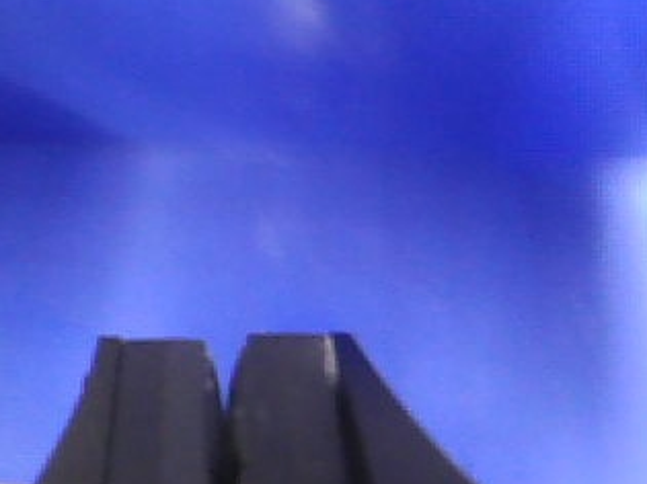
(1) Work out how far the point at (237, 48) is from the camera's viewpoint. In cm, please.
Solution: 40 centimeters
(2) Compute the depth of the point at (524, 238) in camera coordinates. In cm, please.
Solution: 42 centimeters
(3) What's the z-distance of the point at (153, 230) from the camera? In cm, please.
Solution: 43 centimeters
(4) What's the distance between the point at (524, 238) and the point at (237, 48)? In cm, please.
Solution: 14 centimeters
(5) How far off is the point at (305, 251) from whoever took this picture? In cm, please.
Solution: 42 centimeters
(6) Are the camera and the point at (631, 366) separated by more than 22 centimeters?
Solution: Yes
